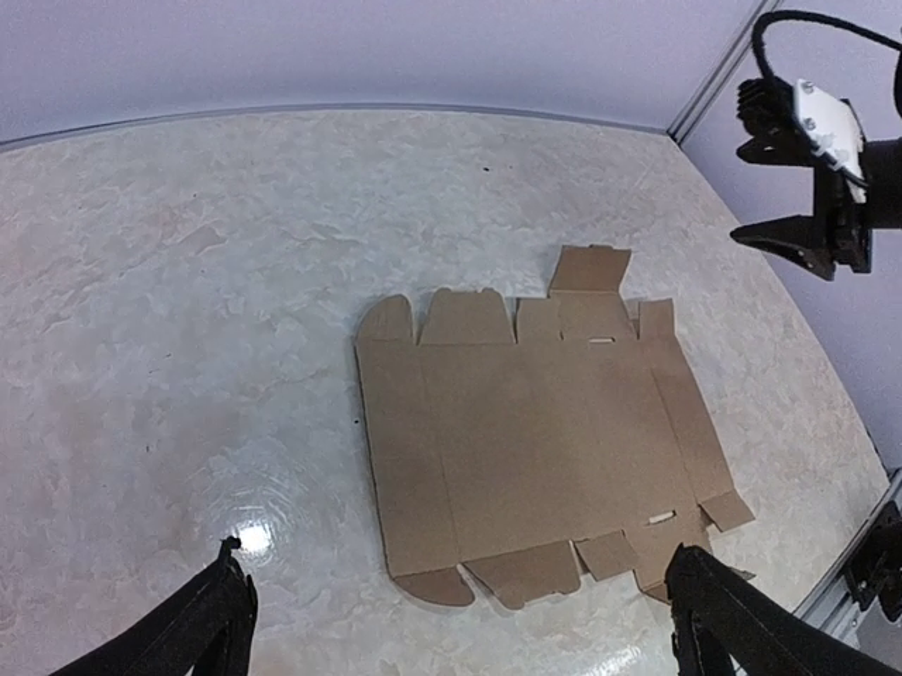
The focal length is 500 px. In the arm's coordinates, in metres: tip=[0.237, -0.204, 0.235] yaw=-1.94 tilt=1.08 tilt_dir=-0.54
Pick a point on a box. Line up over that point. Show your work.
Box: at (546, 451)
Spot straight below the gripper: (344, 616)
Error right in the image: about 0.149 m
Error up in the image: about 0.130 m
Image right, in the arm's axes = (cos(yaw), sin(yaw)) = (cos(-1.94), sin(-1.94)) = (-0.361, -0.933)
Image up, in the arm's axes = (-sin(yaw), cos(yaw)) = (0.933, -0.361)
Move = error right * image right + error up * image up = 0.149 * (-0.361, -0.933) + 0.130 * (0.933, -0.361) = (0.068, -0.186) m
Target = tip + move = (0.237, -0.204) + (0.068, -0.186) = (0.305, -0.390) m
Length of the move = sqrt(0.068^2 + (-0.186)^2) = 0.198 m
Lined up before the move (within 0.02 m)? 0.198 >= 0.02, so no
